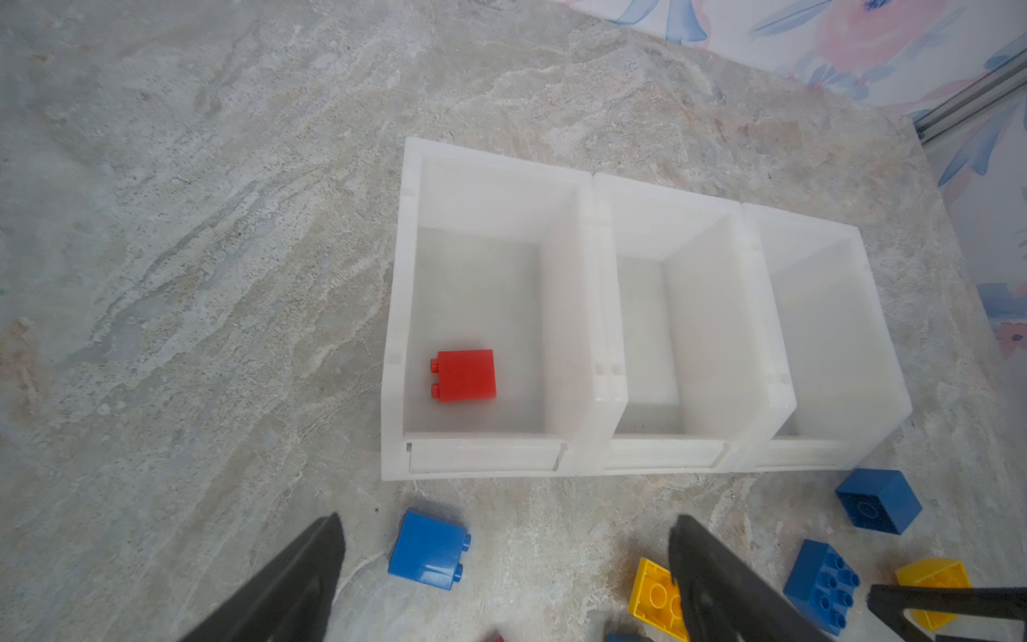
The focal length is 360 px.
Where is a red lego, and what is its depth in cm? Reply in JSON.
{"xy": [465, 368], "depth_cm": 24.2}
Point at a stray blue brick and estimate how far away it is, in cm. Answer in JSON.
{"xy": [821, 585], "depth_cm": 26.7}
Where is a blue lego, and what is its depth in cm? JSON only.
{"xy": [875, 493], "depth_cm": 29.2}
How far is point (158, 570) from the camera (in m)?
0.190
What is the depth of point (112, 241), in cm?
22.5
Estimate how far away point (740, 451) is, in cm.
24.3
